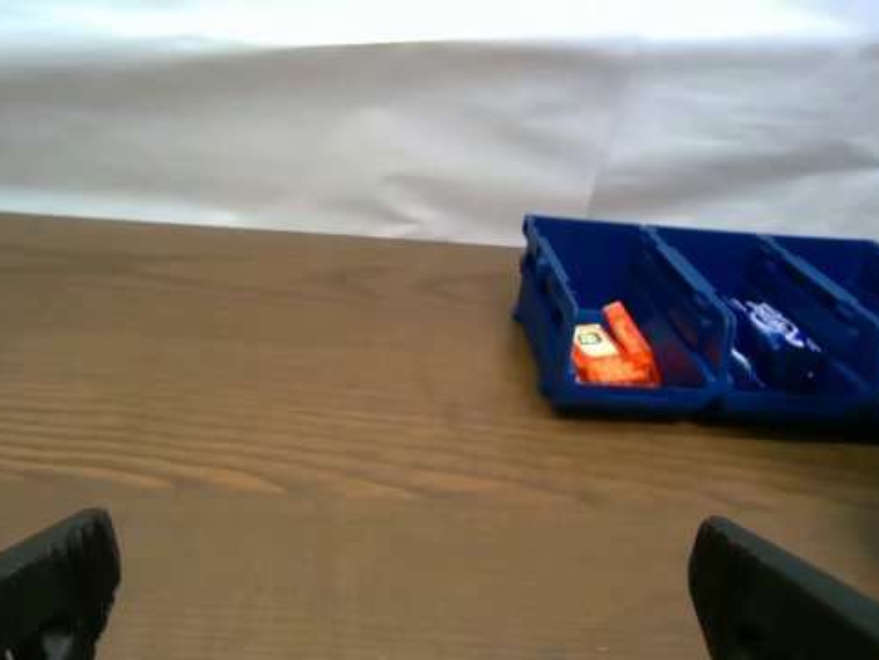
1. Is the blue packet seen at (777, 347) located at the right of the gripper, in this picture?
yes
2. Depth to the blue packet seen at (777, 347), please. Answer in centimeters. Roughly is fine.
40 centimeters
